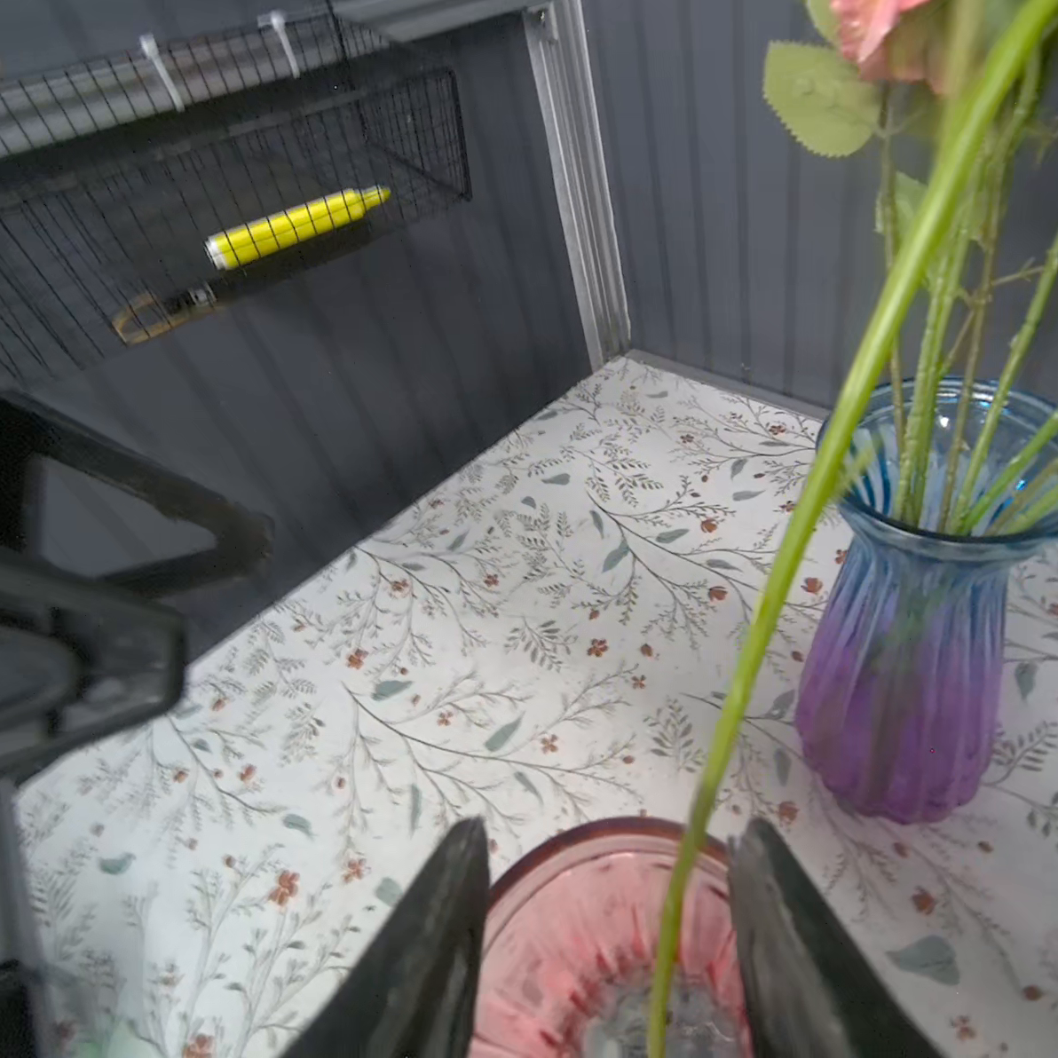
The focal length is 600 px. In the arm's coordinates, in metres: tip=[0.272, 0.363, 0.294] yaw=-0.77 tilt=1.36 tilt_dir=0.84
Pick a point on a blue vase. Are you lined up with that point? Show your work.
Blue vase: at (896, 719)
Spot straight below the gripper: below the image
Gap right in the image ≈ 0.112 m
Gap up in the image ≈ 0.123 m
Image right, in the arm's axes = (cos(yaw), sin(yaw)) = (cos(-0.77), sin(-0.77)) = (0.718, -0.696)
Image up, in the arm's axes = (-sin(yaw), cos(yaw)) = (0.696, 0.718)
Move = gap right × image right + gap up × image up = 0.112 × (0.718, -0.696) + 0.123 × (0.696, 0.718) = (0.166, 0.010) m
Target = tip + move = (0.272, 0.363) + (0.166, 0.010) = (0.438, 0.373) m
Distance to move = √(0.166² + 0.010²) = 0.166 m
Lined up (within 0.02 m)? 0.166 ≥ 0.02, so no
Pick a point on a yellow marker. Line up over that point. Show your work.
Yellow marker: at (268, 234)
Spot straight below the gripper: below the image
Gap right in the image ≈ -0.211 m
Gap up in the image ≈ 0.355 m
Image right, in the arm's axes = (cos(yaw), sin(yaw)) = (cos(-0.77), sin(-0.77)) = (0.718, -0.696)
Image up, in the arm's axes = (-sin(yaw), cos(yaw)) = (0.696, 0.718)
Move = gap right × image right + gap up × image up = -0.211 × (0.718, -0.696) + 0.355 × (0.696, 0.718) = (0.096, 0.402) m
Target = tip + move = (0.272, 0.363) + (0.096, 0.402) = (0.368, 0.765) m
Distance to move = √(0.096² + 0.402²) = 0.413 m
Lined up to begin with (within 0.02 m)? 0.413 ≥ 0.02, so no
